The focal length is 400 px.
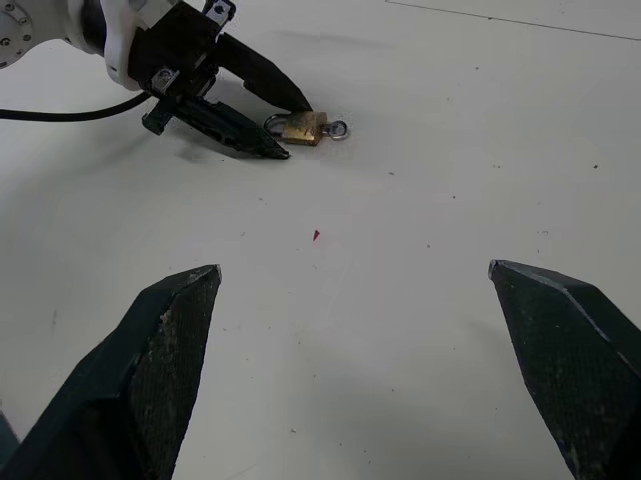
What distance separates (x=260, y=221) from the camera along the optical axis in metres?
0.234

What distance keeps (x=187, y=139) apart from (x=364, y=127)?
0.127 metres

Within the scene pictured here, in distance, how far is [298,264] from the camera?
214 millimetres

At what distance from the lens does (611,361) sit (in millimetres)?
61

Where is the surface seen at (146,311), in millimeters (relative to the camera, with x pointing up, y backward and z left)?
(-13, -71, 31)

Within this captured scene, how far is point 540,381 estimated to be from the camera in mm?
80

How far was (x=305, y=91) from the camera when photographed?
293mm

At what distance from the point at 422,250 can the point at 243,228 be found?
0.103m

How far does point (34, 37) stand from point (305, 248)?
0.201 meters

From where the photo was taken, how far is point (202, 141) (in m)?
0.282

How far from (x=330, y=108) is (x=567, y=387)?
0.242m

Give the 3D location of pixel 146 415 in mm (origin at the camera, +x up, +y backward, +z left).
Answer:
(-28, -62, 27)

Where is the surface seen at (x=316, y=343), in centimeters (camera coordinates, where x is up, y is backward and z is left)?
(-4.9, -18.5, -0.1)

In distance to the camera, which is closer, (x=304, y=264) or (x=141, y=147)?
(x=304, y=264)

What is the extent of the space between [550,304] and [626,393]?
0.069 feet

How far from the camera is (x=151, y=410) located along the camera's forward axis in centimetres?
6.3

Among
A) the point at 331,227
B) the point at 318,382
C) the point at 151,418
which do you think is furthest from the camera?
the point at 331,227

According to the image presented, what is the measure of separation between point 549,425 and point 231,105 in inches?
11.22

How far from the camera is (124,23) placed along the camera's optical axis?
21.1 centimetres

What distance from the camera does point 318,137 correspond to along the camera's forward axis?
0.854 feet

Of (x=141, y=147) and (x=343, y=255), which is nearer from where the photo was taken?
(x=343, y=255)

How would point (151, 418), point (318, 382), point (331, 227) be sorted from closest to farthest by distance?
1. point (151, 418)
2. point (318, 382)
3. point (331, 227)

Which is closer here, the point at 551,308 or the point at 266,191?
the point at 551,308
